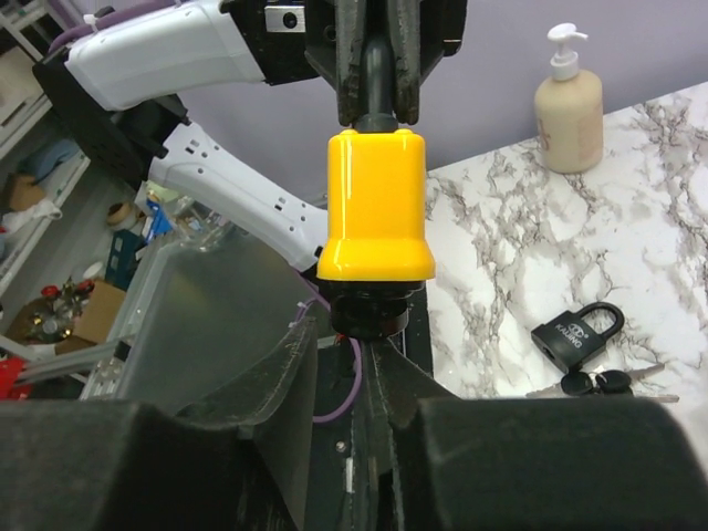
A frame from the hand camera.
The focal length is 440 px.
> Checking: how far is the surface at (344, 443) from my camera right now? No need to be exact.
around 20 inches
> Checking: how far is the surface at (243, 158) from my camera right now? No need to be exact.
around 30 inches
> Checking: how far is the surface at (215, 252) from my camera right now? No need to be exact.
around 33 inches
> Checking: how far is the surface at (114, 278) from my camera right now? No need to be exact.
around 85 inches
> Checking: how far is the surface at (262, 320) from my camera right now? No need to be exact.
around 27 inches
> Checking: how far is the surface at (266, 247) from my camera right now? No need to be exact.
around 31 inches
